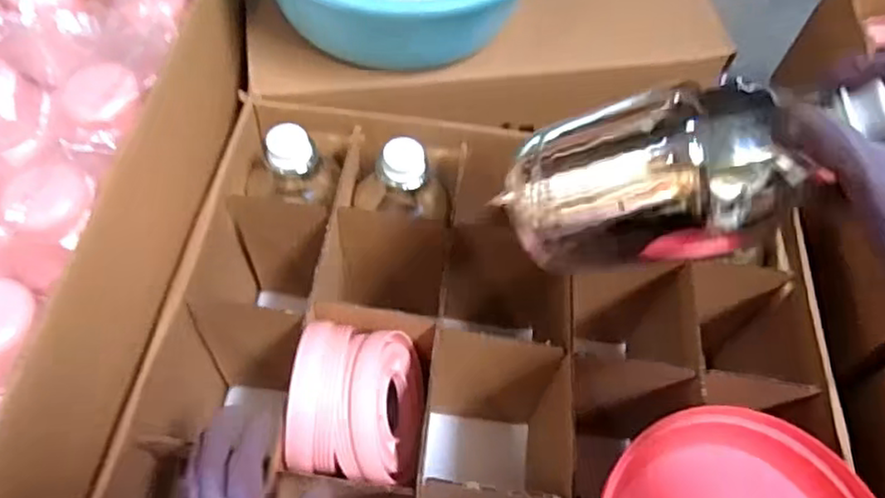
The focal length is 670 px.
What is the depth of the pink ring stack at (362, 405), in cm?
59.2
